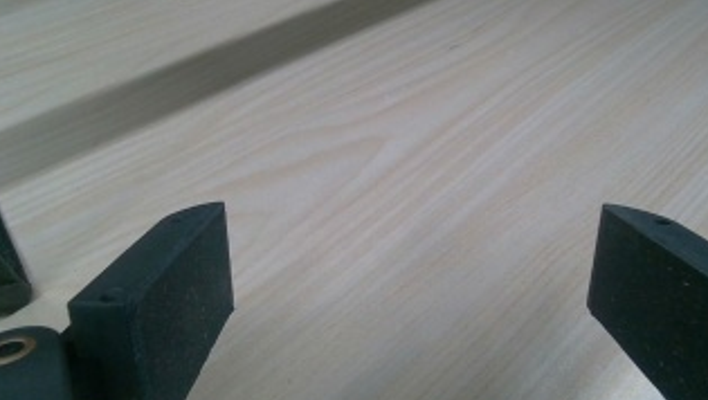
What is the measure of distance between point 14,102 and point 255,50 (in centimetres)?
10.2

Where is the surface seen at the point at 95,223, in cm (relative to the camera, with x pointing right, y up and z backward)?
(-8.1, -0.7, -15.5)

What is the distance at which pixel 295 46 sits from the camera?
0.752 feet

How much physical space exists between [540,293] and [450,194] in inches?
1.67

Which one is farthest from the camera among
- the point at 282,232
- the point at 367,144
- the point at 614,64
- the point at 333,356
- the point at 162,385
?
the point at 614,64

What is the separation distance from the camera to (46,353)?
0.186 ft

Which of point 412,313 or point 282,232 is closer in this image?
point 412,313

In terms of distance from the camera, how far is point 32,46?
0.789 feet

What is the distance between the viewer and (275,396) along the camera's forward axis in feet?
0.369

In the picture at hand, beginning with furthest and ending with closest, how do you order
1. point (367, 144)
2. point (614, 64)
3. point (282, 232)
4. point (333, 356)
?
point (614, 64) > point (367, 144) > point (282, 232) > point (333, 356)

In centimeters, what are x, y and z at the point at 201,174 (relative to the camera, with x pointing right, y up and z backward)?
(-5.2, 0.9, -16.9)

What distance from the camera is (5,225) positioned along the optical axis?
0.155m

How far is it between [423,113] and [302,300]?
92 millimetres

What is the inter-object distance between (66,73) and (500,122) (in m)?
0.191

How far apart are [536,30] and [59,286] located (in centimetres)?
22.1

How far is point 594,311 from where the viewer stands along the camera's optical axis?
10.1 cm

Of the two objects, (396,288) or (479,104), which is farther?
(479,104)

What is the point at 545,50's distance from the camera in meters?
0.217

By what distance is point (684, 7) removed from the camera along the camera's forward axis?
0.243 meters

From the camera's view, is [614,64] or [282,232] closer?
[282,232]

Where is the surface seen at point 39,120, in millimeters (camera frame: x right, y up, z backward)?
(-125, 32, -196)

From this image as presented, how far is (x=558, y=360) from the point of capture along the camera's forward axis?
0.375 feet
